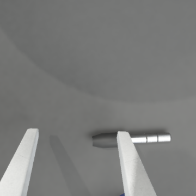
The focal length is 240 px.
end effector tip to the plug near (112, 142) distance (centimeters) = 3.1
